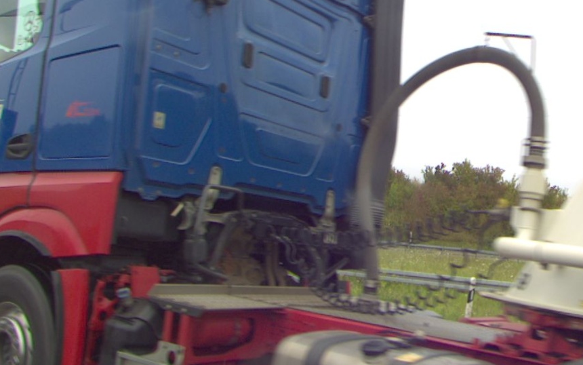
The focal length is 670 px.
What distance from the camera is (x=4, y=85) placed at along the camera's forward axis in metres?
4.83

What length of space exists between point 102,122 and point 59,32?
80 centimetres

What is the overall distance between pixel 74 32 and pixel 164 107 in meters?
1.02

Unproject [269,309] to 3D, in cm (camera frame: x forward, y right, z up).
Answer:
(387, -12, -69)

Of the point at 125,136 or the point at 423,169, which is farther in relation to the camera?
the point at 423,169

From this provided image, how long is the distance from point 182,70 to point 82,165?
881 mm

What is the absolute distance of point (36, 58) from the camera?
4811mm

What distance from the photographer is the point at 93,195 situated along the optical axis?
4.03 m

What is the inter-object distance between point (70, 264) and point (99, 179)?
1.02 m

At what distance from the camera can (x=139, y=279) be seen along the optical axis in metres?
3.82

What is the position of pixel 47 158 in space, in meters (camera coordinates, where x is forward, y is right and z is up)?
(4.29, -1.37, 0.12)

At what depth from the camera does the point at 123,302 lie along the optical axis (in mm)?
3735

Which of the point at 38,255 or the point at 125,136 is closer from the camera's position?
the point at 125,136

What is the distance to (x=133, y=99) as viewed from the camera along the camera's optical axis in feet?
12.7

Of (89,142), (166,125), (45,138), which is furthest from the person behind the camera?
(45,138)

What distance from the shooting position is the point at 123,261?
378 centimetres

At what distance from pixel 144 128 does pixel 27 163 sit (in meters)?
1.13

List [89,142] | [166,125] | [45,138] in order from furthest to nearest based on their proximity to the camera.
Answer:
[45,138]
[89,142]
[166,125]

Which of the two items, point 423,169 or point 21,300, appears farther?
point 21,300

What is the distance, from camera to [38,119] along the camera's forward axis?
4.53 meters

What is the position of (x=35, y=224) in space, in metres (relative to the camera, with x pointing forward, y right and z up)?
(4.41, -1.49, -0.26)

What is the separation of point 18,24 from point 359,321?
117 inches

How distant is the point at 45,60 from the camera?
4.53 m
